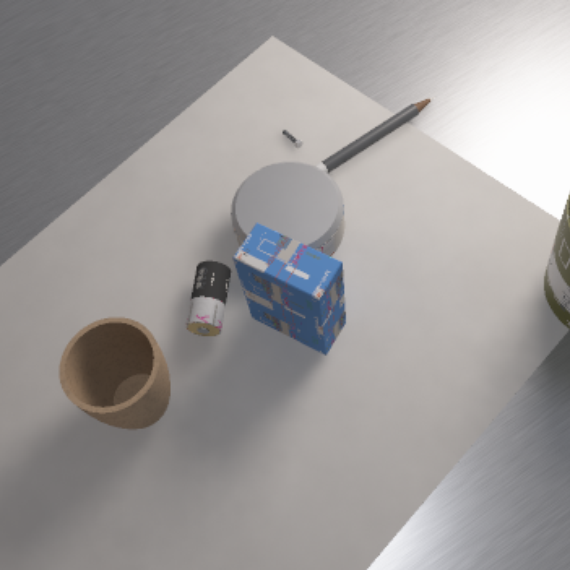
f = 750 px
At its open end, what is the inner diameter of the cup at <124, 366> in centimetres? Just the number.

5.7

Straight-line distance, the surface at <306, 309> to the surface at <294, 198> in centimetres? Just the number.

11.2

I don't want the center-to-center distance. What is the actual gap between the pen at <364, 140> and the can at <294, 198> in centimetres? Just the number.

0.5

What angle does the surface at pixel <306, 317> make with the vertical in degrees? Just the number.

0

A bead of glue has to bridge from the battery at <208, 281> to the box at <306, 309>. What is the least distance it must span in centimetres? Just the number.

1.9

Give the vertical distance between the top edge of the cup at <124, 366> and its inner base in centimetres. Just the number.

6.9

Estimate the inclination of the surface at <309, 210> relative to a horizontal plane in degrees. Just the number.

0

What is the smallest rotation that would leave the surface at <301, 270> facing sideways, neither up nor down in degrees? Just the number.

90

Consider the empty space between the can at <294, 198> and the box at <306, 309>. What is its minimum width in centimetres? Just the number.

0.9

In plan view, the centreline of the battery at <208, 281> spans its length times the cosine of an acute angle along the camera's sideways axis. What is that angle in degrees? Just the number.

84

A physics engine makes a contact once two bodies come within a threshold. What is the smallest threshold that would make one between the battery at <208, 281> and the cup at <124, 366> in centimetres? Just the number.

3.2

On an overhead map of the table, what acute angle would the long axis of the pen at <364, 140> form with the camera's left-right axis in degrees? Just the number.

35

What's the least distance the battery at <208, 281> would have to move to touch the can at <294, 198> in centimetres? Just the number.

1.8

